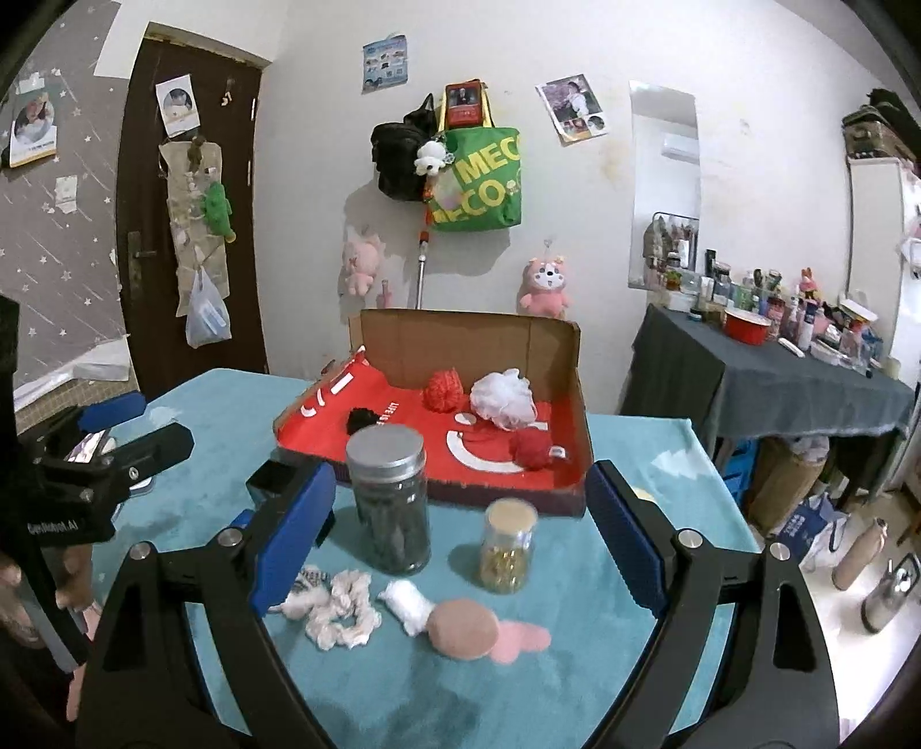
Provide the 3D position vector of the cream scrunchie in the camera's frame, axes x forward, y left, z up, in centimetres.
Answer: (21.7, 8.7, -18.5)
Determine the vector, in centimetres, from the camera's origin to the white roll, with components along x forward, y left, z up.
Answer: (22.6, 3.6, -18.2)
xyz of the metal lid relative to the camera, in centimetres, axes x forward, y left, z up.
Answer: (24.1, 5.0, -5.7)
